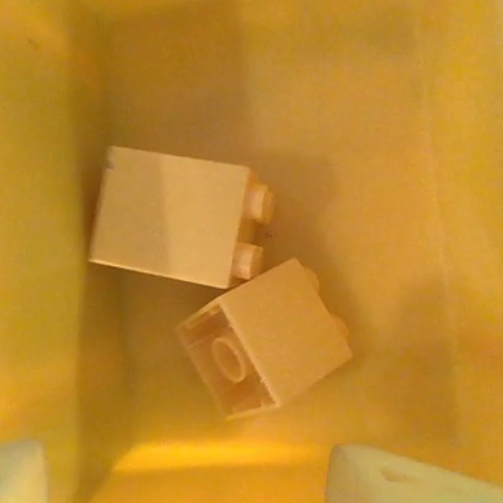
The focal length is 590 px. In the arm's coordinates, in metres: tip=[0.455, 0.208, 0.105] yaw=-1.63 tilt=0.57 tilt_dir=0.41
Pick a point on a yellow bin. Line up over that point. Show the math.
Yellow bin: pixel (451, 185)
Going straight down, the gripper lands at: (257, 401)
Offset right in the image ≈ 0.050 m
Offset up in the image ≈ 0.056 m
Image right, in the arm's axes = (cos(yaw), sin(yaw)) = (cos(-1.63), sin(-1.63)) = (-0.059, -0.998)
Image up, in the arm's axes = (-sin(yaw), cos(yaw)) = (0.998, -0.059)
Move = offset right × image right + offset up × image up = 0.050 × (-0.059, -0.998) + 0.056 × (0.998, -0.059) = (0.053, -0.053) m
Goal = tip + move = (0.455, 0.208) + (0.053, -0.053) = (0.508, 0.155) m
Length of the move = √(0.053² + (-0.053)²) = 0.075 m
Lined up before moving (within 0.02 m)? 0.075 ≥ 0.02, so no
